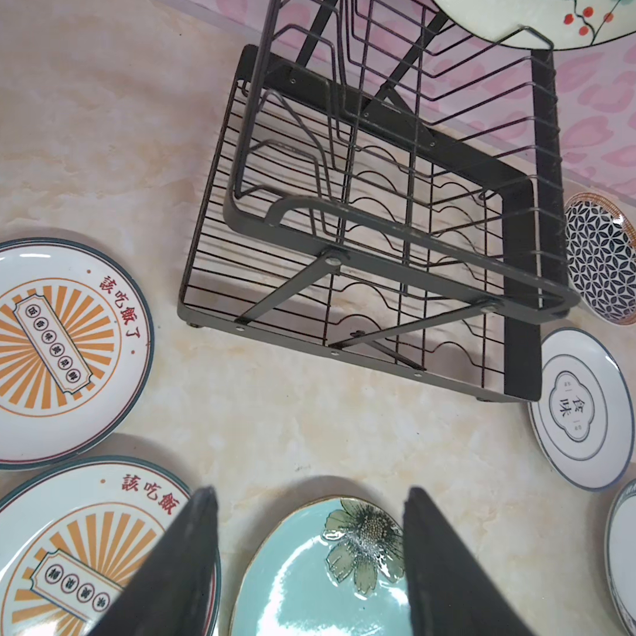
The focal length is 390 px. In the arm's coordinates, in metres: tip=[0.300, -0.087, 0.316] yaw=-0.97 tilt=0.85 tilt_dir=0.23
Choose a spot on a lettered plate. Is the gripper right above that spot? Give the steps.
Lettered plate: pixel (27, 343)
Where the gripper would land: (183, 441)
Offset right in the image ~ -0.137 m
Offset up in the image ~ 0.077 m
Image right, in the arm's axes = (cos(yaw), sin(yaw)) = (cos(-0.97), sin(-0.97)) = (0.565, -0.825)
Image up, in the arm's axes = (-sin(yaw), cos(yaw)) = (0.825, 0.565)
Move = offset right * image right + offset up * image up = -0.137 * (0.565, -0.825) + 0.077 * (0.825, 0.565) = (-0.014, 0.157) m
New position = tip + move = (0.300, -0.087) + (-0.014, 0.157) = (0.286, 0.070) m
Length of the move = sqrt((-0.014)**2 + 0.157**2) = 0.158 m
Lined up (within 0.02 m)? 0.158 >= 0.02, so no
